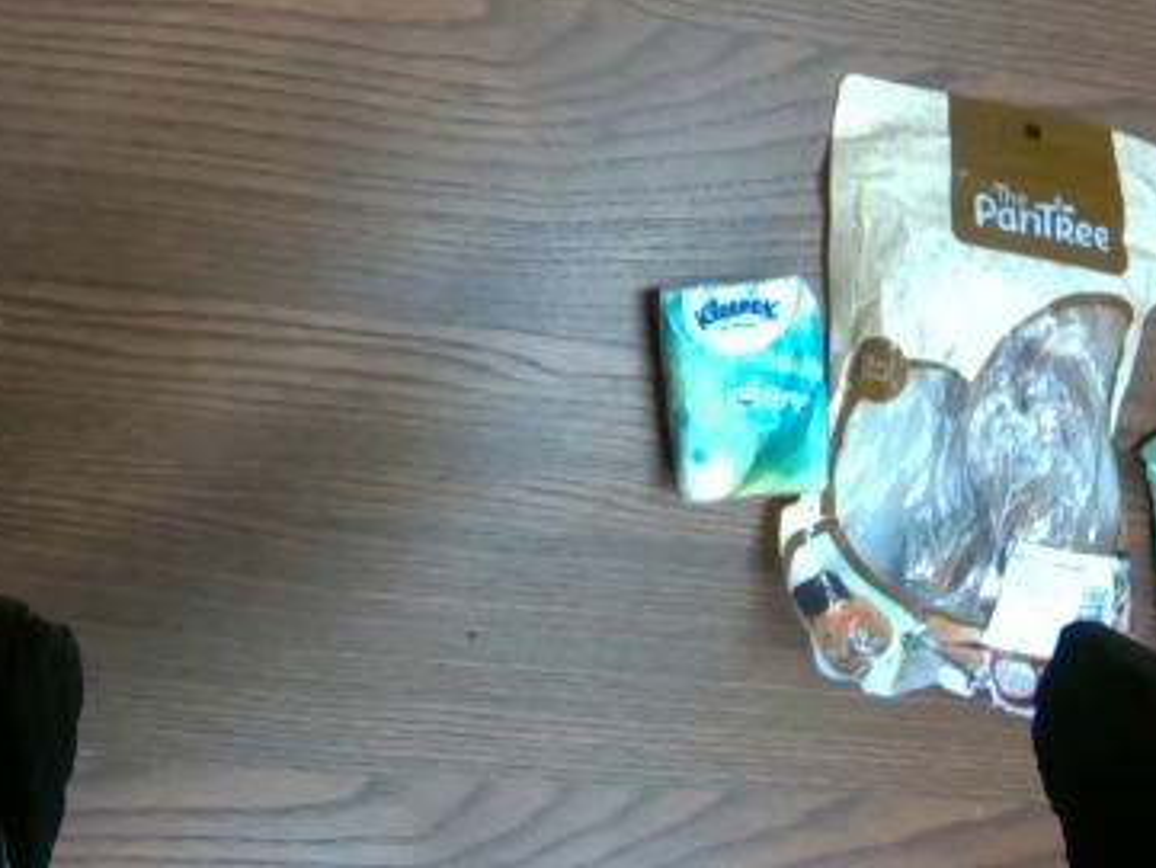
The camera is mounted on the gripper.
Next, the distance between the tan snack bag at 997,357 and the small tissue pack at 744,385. Roughly 3.8 inches in a straight line.
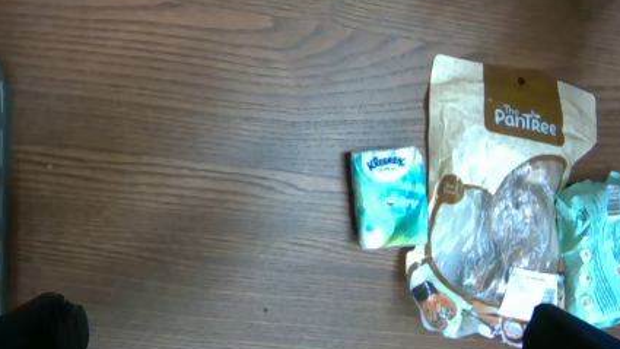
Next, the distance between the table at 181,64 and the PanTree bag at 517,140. Roughly 10.7 inches in a straight line.
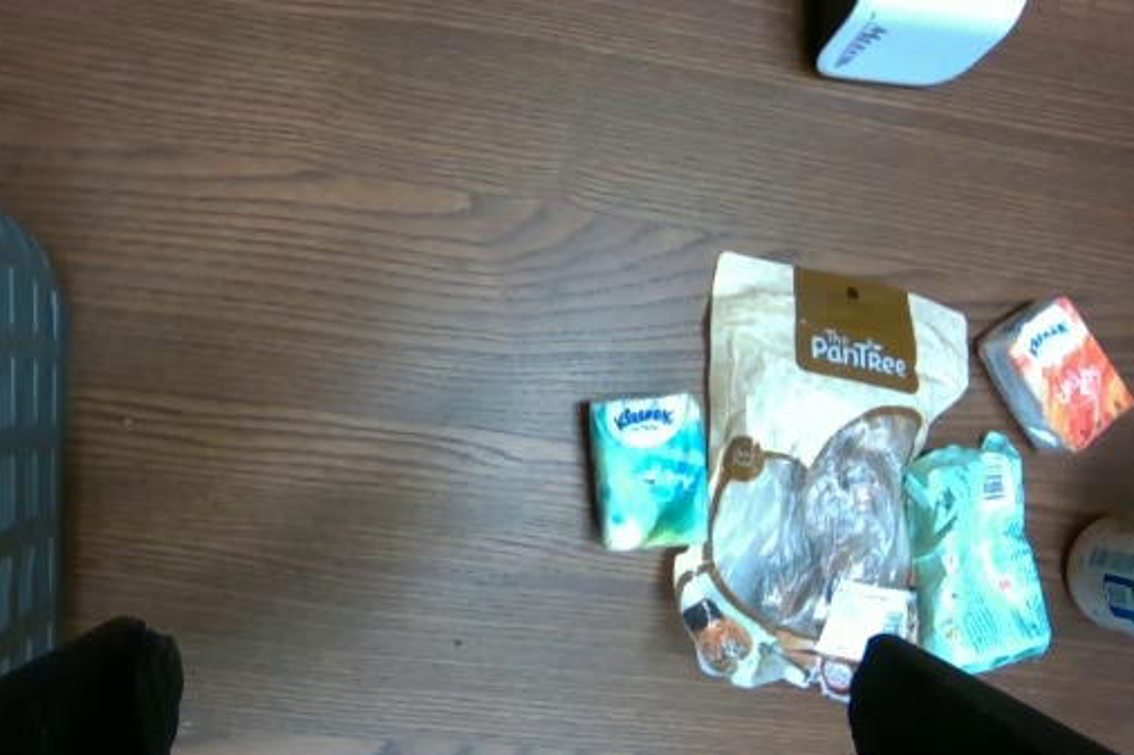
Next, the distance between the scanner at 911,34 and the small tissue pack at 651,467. Roughly 10.3 inches in a straight line.
